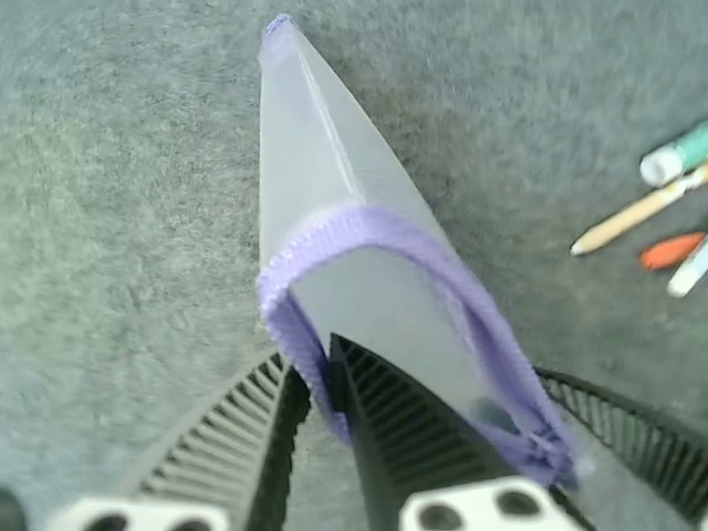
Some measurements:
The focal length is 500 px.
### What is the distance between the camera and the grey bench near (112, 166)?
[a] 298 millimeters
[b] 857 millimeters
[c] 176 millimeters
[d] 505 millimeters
[a]

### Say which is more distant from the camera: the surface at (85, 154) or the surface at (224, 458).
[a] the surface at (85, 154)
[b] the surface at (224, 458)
[a]

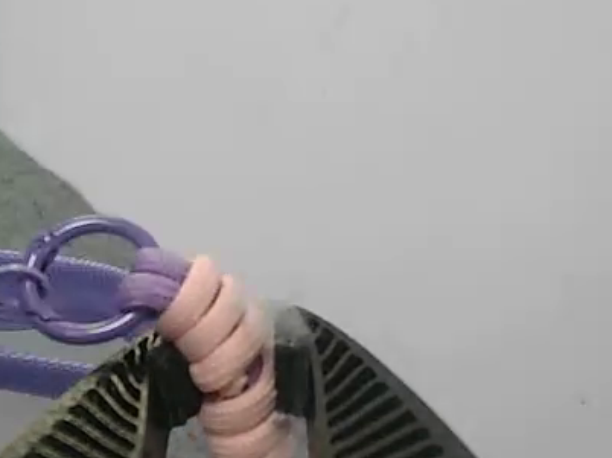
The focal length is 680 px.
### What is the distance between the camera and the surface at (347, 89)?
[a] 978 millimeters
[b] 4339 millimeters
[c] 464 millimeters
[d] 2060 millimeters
[c]

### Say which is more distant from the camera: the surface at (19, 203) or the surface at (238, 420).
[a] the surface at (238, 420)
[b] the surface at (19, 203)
[b]

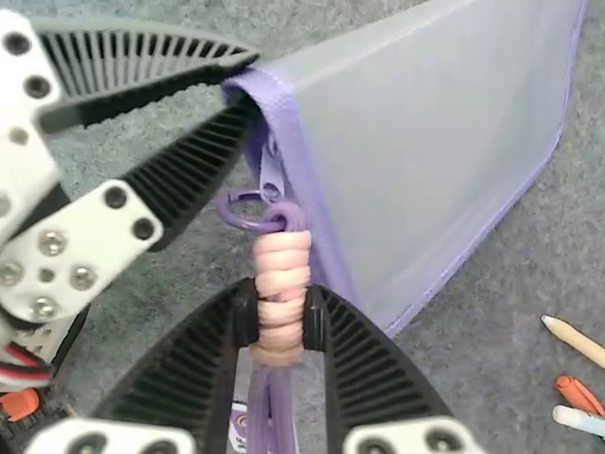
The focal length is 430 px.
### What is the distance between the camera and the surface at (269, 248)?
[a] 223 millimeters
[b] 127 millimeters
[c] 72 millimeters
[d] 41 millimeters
[b]

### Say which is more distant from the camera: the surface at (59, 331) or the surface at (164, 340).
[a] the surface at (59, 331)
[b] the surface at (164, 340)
[a]

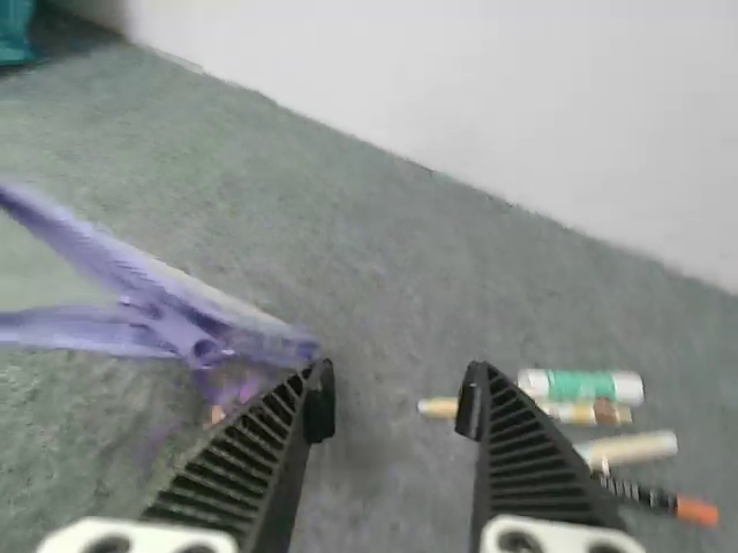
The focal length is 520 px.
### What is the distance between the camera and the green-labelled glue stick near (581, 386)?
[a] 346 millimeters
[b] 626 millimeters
[a]

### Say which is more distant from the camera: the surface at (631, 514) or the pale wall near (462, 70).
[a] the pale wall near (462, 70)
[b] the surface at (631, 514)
[a]

